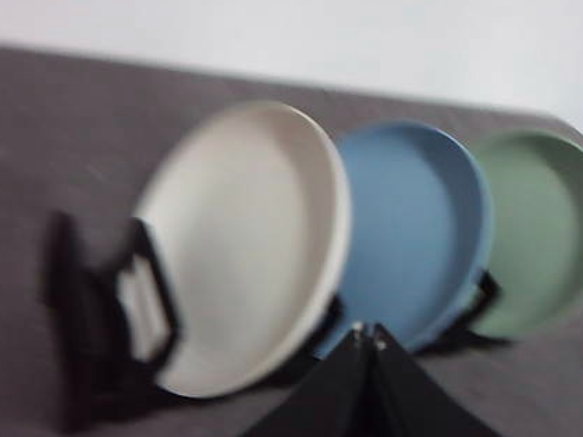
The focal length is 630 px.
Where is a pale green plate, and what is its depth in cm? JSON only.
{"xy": [550, 189], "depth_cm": 60.0}
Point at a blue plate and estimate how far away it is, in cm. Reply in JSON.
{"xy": [420, 199], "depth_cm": 51.3}
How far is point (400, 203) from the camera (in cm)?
52.2
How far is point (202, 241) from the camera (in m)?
0.47
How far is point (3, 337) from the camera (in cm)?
42.1
